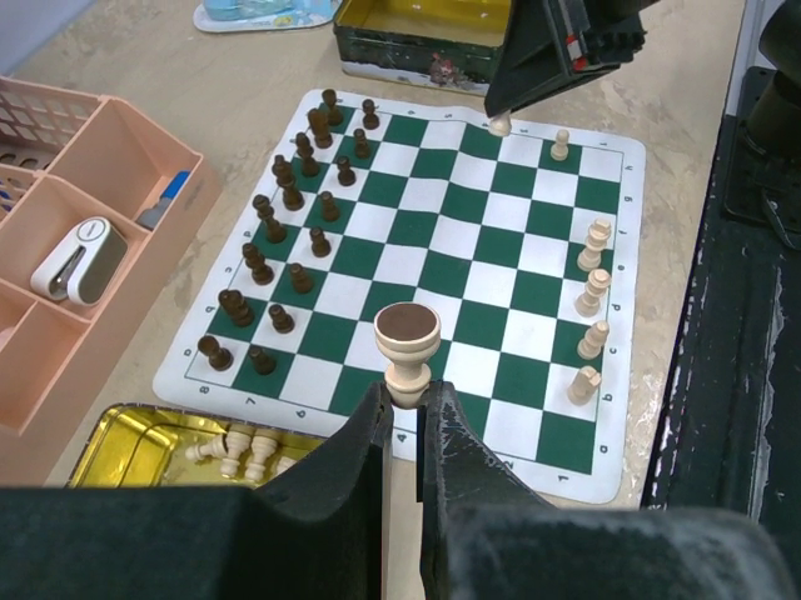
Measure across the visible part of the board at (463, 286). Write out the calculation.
True size ≈ 33.4 cm
Opposite edges: (232, 231), (631, 326)
Size in pixels = √((631 − 232)² + (326 − 231)²) = 410 px
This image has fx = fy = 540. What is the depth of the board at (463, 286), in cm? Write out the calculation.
Distance = focal length × true size / size in pixels = 540 × 33.4 / 410 = 44.0 cm
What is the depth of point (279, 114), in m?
0.524
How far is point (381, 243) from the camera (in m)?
0.445
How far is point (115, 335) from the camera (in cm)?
39.0
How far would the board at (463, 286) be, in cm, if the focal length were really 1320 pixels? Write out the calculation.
Distance = focal length × true size / size in pixels = 1320 × 33.4 / 410 = 107.5 cm
